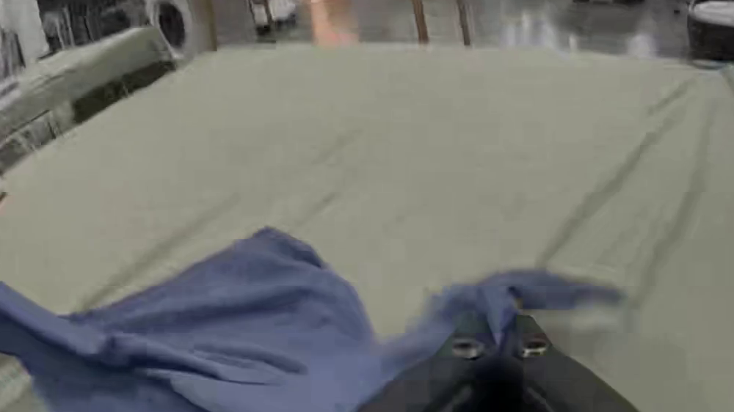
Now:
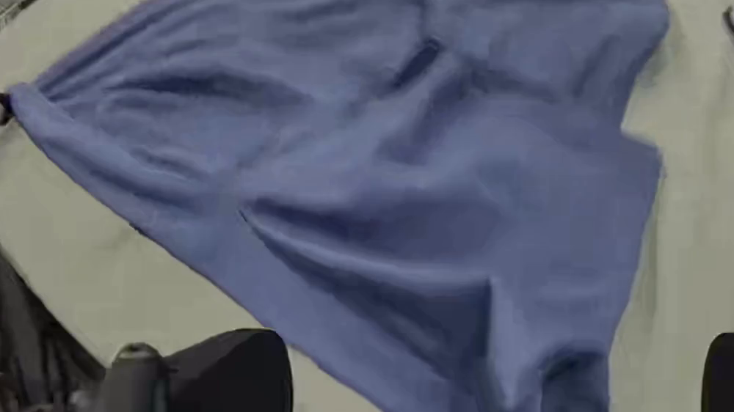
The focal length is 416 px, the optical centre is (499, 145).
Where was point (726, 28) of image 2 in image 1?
out of view
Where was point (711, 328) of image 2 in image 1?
out of view
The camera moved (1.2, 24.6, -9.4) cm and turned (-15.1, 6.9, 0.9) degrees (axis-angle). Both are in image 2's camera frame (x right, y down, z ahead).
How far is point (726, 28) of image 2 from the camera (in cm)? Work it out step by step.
In image 1: out of view, so can't triangulate
Estimated depth: about 35.0 cm
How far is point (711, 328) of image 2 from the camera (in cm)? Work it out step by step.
In image 1: out of view, so can't triangulate
Estimated depth: about 16.0 cm
